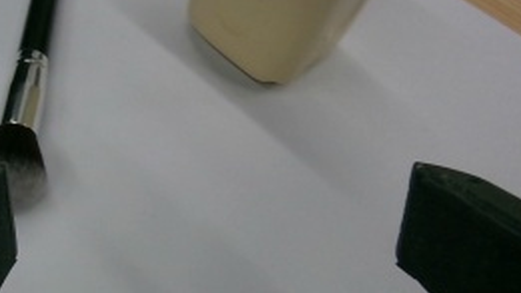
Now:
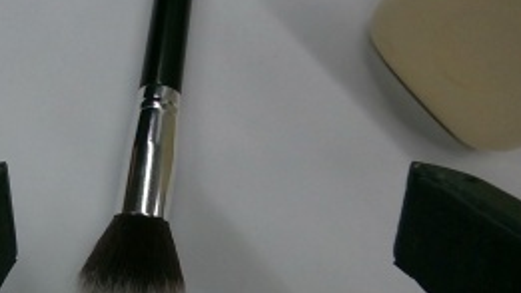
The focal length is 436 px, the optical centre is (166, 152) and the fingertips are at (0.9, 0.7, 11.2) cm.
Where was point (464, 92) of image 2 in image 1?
[242, 39]
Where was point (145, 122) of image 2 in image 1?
[20, 71]
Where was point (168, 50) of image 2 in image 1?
[39, 28]
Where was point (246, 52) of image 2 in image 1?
[101, 36]
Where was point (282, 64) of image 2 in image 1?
[128, 42]
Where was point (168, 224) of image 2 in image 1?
[35, 134]
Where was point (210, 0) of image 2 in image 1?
[75, 6]
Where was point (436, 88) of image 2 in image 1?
[229, 42]
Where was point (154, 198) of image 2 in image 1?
[26, 118]
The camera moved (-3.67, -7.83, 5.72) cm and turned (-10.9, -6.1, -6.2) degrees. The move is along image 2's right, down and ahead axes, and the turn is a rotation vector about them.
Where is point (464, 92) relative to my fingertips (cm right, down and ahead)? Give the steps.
In image 1: (242, 39)
Lens distortion: small
Without the rotation = (242, 39) rotated by (10.9, 6.1, 6.2) degrees = (316, -47)
Shift in x = 316 - 464 = -148 px
Pixels from centre = 316 - 166 = 150 px
Depth = (focal length * move right - pixels from centre * move ahead) / shift = (436 * (-3.67) - 150 * 5.72) / (-148) = (-1600.12 - 858) / (-148) = -2458.12 / (-148) = 16.6 cm
Right of the camera: about 11.5 cm
Down from the camera: about -2.3 cm
Offset = (right, down, depth) - fingertips = (11.5, -2.3, 16.6) - (0.9, 0.7, 11.2) = (10.6, -3.0, 5.4) cm
Between the fingers? no
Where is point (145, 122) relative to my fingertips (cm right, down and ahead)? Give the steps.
In image 1: (20, 71)
Lens distortion: small
Without the rotation = (20, 71) rotated by (10.9, 6.1, 6.2) degrees = (78, -29)
Shift in y = -29 - 122 = -151 px
Pixels from centre = -29 - 152 = -181 px
Depth = (focal length * move down - pixels from centre * move ahead) / shift = (436 * (-7.83) - (-181) * 5.72) / (-151) = (-3413.88 - (-1035.32)) / (-151) = -2378.56 / (-151) = 15.8 cm
Right of the camera = (x - centre x) * depth / focal length = (145 - 166) * 15.8 / 436 = -0.8 cm
Down from the camera = (y - centre y) * depth / focal length = (122 - 152) * 15.8 / 436 = -1.1 cm
Offset = (right, down, depth) - fingertips = (-0.8, -1.1, 15.8) - (0.9, 0.7, 11.2) = (-1.7, -1.8, 4.6) cm
Between the fingers? no
